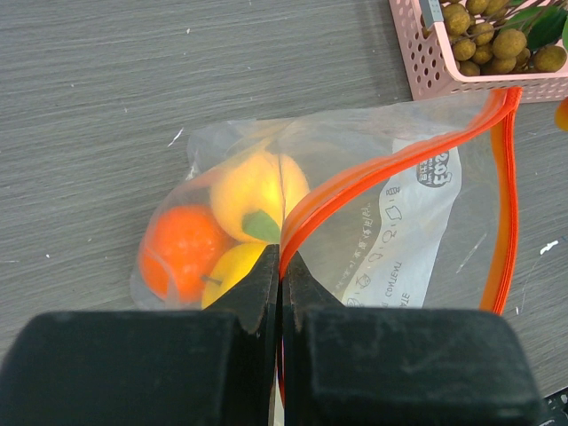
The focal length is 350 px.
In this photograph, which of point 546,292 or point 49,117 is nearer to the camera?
point 49,117

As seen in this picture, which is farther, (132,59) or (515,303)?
(515,303)

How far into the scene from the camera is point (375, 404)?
0.029m

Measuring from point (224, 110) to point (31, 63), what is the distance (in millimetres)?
190

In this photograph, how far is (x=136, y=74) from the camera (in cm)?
35.3

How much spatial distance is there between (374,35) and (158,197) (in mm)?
318

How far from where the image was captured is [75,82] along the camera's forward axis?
0.340 m

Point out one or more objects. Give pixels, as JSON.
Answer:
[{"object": "red-orange zipper", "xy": [373, 173]}, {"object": "orange round fruit", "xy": [177, 248]}, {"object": "clear zip-top bag", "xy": [404, 222]}]

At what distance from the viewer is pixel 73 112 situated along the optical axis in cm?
33.4

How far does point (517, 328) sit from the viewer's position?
388 mm

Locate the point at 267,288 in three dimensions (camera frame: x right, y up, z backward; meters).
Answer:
(-0.005, -0.021, -0.098)

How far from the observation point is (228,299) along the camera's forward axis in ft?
0.296

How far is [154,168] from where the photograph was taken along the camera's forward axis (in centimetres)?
34.0

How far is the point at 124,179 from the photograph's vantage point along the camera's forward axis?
33.3 cm

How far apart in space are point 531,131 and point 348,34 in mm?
265

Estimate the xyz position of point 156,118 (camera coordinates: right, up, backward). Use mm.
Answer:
(-128, 97, -349)

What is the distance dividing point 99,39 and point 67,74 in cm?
4.9

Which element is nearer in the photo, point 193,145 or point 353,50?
point 193,145
